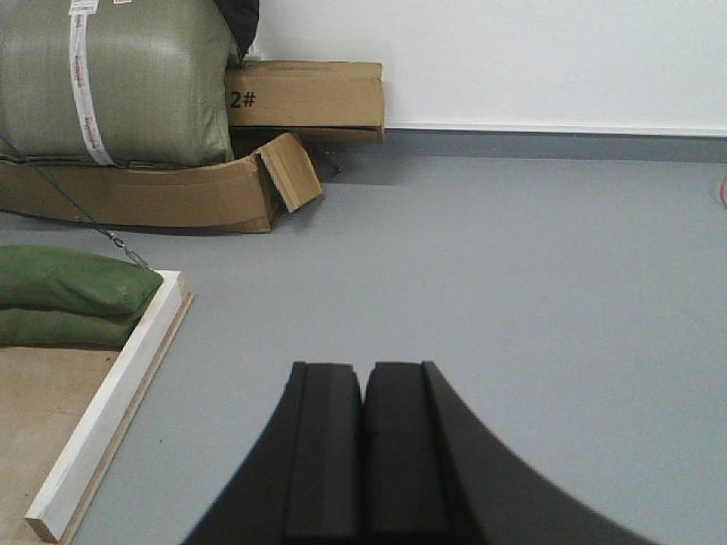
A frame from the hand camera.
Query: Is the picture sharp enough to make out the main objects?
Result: Yes, the main objects are clear enough to make out.
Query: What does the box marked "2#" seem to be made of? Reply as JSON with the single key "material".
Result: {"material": "cardboard"}
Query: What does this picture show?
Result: A dark gripper points out over a grey floor, with cardboard boxes, a large green bundle and a white-edged wooden frame holding folded green fabric on the left, and a white wall behind.
Query: Less than 0.53 metres between the lens and the white wooden frame rail at <115, 397>? Return a boolean.
Result: False
Query: Tell which is farther away: the surface at <470, 528> or the surface at <482, 190>.
Result: The surface at <482, 190>
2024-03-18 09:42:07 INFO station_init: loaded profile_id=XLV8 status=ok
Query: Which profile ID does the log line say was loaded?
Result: Profile ID XLV8
